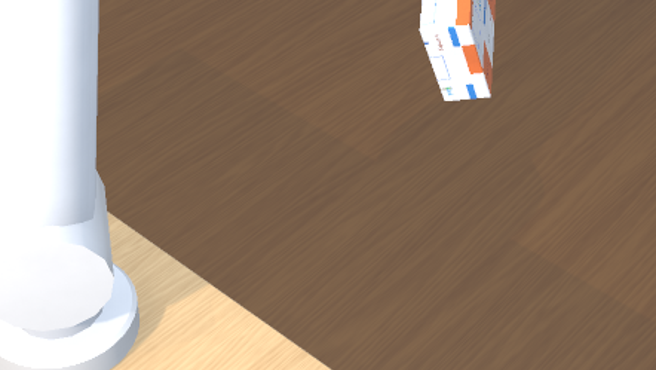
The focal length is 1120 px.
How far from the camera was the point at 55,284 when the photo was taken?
928 mm

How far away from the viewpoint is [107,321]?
1.013 metres

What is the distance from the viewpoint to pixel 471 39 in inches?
31.96

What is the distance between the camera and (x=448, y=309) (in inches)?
74.37

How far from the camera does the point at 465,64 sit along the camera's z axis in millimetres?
836

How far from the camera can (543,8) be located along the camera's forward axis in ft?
8.475

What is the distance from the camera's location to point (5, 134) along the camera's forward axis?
85.4 centimetres

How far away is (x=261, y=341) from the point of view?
1.046 m

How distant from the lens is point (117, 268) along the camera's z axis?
3.486ft
